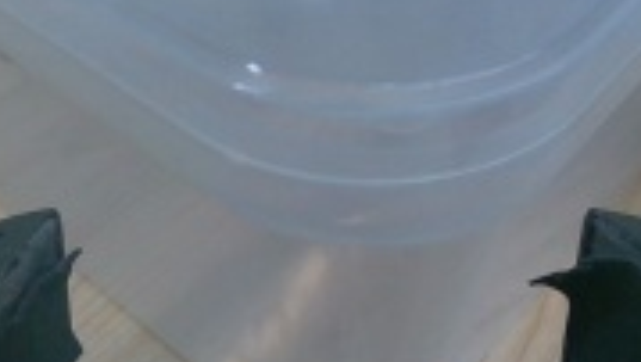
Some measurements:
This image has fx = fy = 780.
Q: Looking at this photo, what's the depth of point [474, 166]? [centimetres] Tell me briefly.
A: Measured from the camera, point [474, 166] is 11.6cm away.
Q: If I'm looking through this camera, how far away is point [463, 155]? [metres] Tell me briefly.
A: The distance from the camera to point [463, 155] is 0.115m.
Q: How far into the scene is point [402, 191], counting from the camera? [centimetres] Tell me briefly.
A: The camera sees point [402, 191] at a depth of 11.4cm.
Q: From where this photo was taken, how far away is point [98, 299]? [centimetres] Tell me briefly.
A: From the viewpoint of this photo, point [98, 299] is 20.6cm away.
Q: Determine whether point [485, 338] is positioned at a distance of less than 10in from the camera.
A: yes
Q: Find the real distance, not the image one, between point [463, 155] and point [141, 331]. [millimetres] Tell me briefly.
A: The real-world distance between point [463, 155] and point [141, 331] is approximately 117mm.
